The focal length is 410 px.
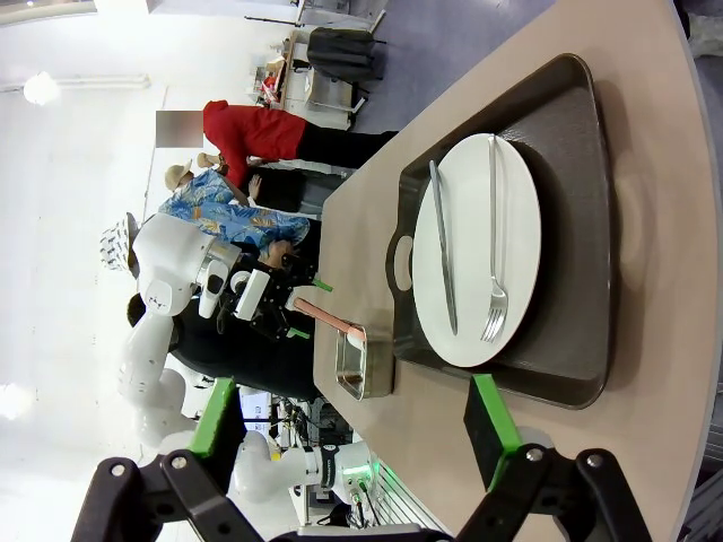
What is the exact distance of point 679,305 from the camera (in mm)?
216

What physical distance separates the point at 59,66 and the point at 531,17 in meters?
5.186

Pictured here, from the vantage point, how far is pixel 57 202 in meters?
3.810

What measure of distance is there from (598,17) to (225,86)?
497.4cm

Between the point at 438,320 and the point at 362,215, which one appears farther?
the point at 362,215

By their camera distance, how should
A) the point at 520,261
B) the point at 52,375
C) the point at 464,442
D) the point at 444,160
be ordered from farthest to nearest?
the point at 52,375 → the point at 444,160 → the point at 464,442 → the point at 520,261

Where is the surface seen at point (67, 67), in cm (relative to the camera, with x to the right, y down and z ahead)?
(-367.6, -259.0, 360.0)

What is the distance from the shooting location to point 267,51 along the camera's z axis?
4207 mm

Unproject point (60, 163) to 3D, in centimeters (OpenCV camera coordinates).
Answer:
(-364.5, -135.9, 380.1)

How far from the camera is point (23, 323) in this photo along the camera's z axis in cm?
363.8

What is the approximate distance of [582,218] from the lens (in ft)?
0.999

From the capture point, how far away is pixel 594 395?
256 mm

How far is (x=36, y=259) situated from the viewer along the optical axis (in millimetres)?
3724

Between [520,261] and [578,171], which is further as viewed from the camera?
[520,261]

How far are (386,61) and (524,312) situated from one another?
3601 mm

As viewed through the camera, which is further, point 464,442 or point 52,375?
point 52,375

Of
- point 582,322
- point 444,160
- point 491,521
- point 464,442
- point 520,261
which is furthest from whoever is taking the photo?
point 444,160

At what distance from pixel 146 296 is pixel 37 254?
4.672 metres

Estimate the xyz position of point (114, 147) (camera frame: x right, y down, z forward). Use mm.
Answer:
(-2958, -1530, 4041)

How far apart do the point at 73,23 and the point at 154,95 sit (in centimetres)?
151.3

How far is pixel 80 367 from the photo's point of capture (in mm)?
3917

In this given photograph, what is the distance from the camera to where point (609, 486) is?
7.7 cm

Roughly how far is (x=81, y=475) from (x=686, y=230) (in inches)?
228.35
